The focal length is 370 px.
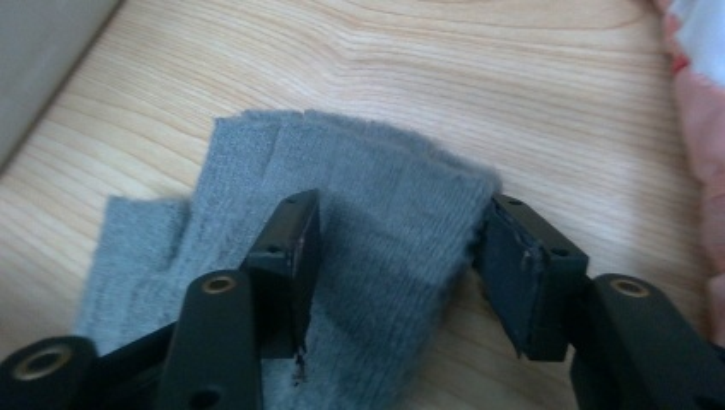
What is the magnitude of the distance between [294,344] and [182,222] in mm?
67

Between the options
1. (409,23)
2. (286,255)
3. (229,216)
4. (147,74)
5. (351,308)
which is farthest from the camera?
(147,74)

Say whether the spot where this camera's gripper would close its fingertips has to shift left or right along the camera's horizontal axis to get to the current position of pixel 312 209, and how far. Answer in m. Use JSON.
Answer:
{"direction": "left", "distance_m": 0.021}

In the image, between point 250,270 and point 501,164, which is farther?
point 501,164

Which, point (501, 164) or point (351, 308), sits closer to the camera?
point (351, 308)

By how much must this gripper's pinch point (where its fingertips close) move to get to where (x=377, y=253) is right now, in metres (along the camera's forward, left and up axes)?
(-0.019, 0.005, -0.004)

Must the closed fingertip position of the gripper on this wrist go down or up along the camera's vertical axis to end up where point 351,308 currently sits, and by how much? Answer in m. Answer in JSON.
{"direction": "down", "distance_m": 0.017}

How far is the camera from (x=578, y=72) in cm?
11.9

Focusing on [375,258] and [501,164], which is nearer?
[375,258]

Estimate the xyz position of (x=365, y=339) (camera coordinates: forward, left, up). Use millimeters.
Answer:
(89, -1, -32)

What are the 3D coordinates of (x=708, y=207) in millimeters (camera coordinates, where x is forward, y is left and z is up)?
(87, -82, 0)

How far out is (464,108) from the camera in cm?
12.5

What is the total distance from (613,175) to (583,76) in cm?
3.5

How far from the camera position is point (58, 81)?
0.573ft

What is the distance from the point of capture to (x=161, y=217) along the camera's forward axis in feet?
0.39

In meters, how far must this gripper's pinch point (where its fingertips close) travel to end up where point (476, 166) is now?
0.03

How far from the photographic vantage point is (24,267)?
0.15 metres

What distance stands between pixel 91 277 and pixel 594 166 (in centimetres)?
16.0

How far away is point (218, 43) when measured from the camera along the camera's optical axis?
0.533 ft

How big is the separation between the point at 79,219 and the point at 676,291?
20.4 centimetres

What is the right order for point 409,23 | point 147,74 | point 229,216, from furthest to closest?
point 147,74, point 409,23, point 229,216

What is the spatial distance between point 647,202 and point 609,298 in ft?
0.19

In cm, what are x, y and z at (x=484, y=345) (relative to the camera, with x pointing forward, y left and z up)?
(10.2, -3.4, -3.9)

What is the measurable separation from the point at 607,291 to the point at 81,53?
0.756ft

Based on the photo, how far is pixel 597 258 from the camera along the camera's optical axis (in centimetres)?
10.2

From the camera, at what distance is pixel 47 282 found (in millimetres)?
144

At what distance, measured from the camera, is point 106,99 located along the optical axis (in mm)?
168
